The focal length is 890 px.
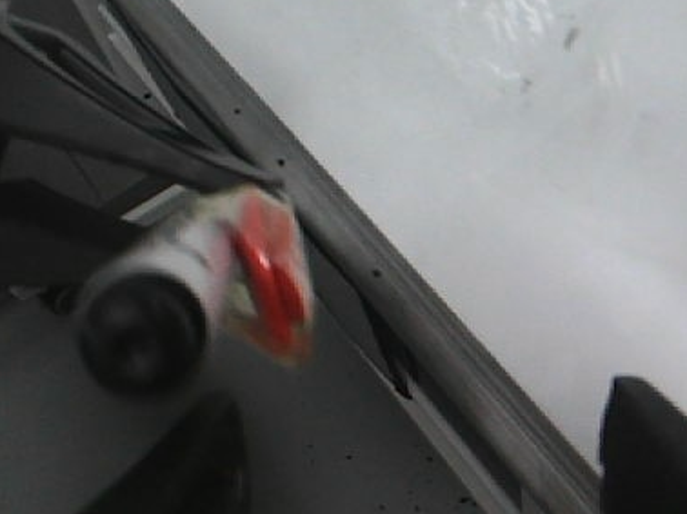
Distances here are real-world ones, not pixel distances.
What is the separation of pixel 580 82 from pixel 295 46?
0.12 meters

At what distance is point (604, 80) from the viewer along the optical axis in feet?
0.79

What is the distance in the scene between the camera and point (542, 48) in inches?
10.05

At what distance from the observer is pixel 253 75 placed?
0.35 meters

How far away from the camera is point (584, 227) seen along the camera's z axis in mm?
248

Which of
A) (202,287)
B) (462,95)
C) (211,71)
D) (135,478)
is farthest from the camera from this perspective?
(211,71)

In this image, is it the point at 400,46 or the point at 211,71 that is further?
the point at 211,71

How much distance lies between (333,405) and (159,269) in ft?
3.47

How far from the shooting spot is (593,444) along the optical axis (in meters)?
0.25

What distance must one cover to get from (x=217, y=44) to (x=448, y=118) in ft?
0.41

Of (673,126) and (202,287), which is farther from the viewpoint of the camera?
(673,126)

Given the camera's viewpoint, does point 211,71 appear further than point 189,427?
Yes

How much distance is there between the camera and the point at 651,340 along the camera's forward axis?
0.23m

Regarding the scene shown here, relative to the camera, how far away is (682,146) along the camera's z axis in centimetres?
22.6

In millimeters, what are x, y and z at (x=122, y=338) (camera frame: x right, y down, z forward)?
(-29, 11, 122)

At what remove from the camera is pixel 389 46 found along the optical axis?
11.68 inches

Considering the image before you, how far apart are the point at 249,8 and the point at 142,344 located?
251 millimetres

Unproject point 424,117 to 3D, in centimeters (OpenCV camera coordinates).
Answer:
(2.6, -4.6, 28.7)

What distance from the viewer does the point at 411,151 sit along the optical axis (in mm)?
292

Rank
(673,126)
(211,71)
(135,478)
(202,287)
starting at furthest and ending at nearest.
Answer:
(211,71), (673,126), (202,287), (135,478)

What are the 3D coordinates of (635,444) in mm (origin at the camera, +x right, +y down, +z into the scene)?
(32, 20, 96)

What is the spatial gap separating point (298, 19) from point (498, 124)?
0.10m

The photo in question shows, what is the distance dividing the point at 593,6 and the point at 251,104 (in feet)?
0.49
